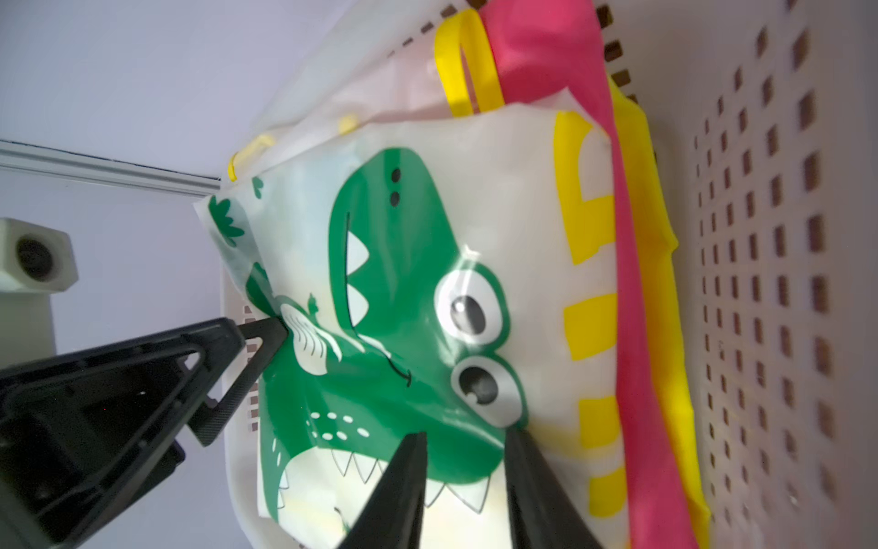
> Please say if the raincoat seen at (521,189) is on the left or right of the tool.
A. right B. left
A.
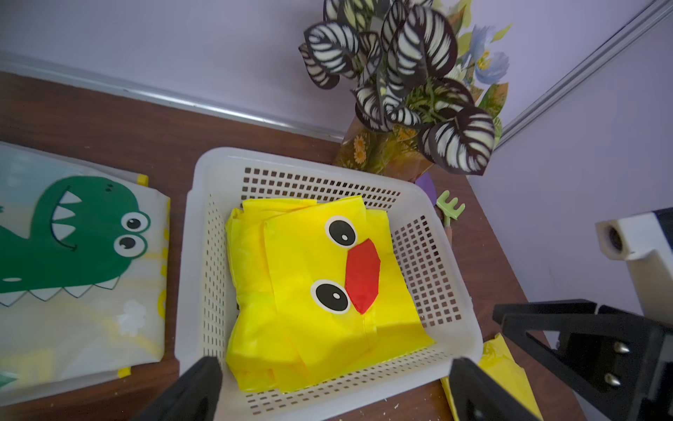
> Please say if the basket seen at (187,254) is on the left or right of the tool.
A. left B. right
A.
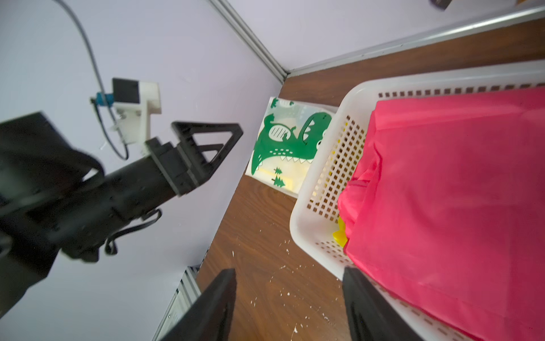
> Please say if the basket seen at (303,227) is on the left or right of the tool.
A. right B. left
A.
